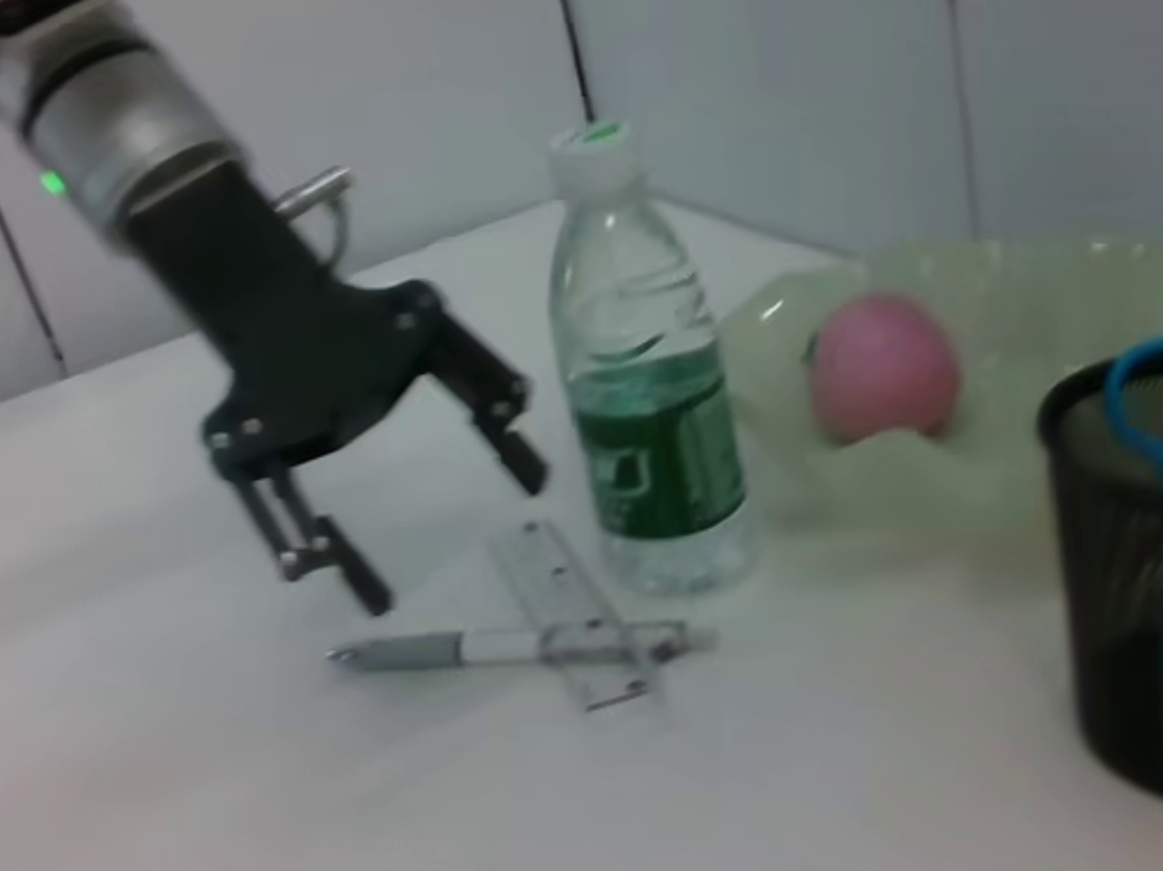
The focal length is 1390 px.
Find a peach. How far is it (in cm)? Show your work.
Location: (886, 366)
Endpoints: (809, 372), (958, 358)
Size in pixels = √((958 - 809)² + (372 - 358)²) = 150 px
Real size ≈ 6.2 cm
Depth = focal length · real size / size in pixels = 1390 · 6.2 / 150 = 57.5 cm
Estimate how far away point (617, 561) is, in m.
0.540
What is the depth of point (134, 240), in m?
0.434
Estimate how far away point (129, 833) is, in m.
0.474
